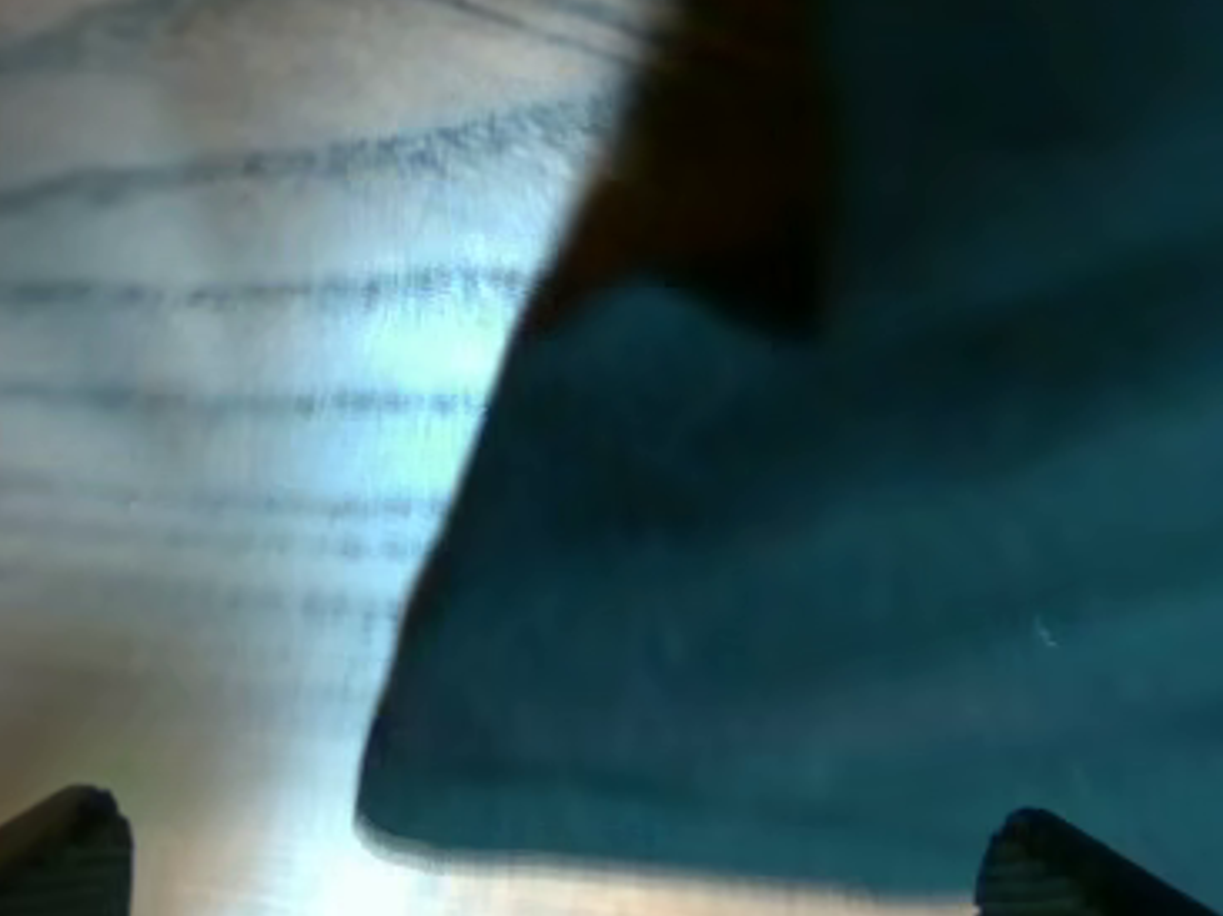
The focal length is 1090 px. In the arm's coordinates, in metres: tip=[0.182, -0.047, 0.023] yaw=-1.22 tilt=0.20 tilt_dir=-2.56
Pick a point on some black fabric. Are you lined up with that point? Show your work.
Black fabric: at (1111, 533)
Going straight down, the gripper lands at: (542, 572)
Offset right in the picture ~ 0.064 m
Offset up in the picture ~ 0.004 m
Picture right, in the arm's axes = (cos(yaw), sin(yaw)) = (cos(-1.22), sin(-1.22)) = (0.344, -0.939)
Picture up, in the arm's axes = (-sin(yaw), cos(yaw)) = (0.939, 0.344)
Move = offset right * picture right + offset up * picture up = 0.064 * (0.344, -0.939) + 0.004 * (0.939, 0.344) = (0.026, -0.059) m
Goal = tip + move = (0.182, -0.047) + (0.026, -0.059) = (0.208, -0.106) m
Length of the move = sqrt(0.026**2 + (-0.059)**2) = 0.064 m
Lined up (within 0.02 m)? 0.064 >= 0.02, so no
